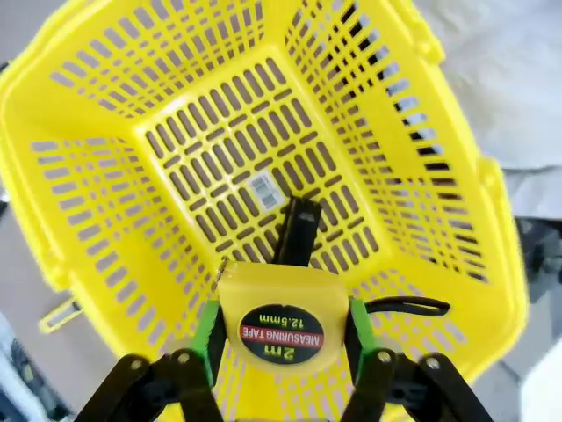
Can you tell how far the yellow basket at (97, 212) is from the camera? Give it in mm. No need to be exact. The camera is 209 mm from the yellow basket at (97, 212).
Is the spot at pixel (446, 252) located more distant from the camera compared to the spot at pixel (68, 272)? yep
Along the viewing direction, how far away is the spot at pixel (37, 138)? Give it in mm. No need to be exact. It's about 172 mm away.
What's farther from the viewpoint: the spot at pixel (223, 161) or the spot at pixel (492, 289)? The more distant is the spot at pixel (223, 161).
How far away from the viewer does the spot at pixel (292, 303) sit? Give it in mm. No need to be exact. Its depth is about 134 mm.
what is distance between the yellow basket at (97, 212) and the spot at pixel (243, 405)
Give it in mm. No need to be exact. It's about 199 mm.
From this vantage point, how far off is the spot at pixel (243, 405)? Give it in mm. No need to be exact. Roughly 243 mm from the viewpoint.
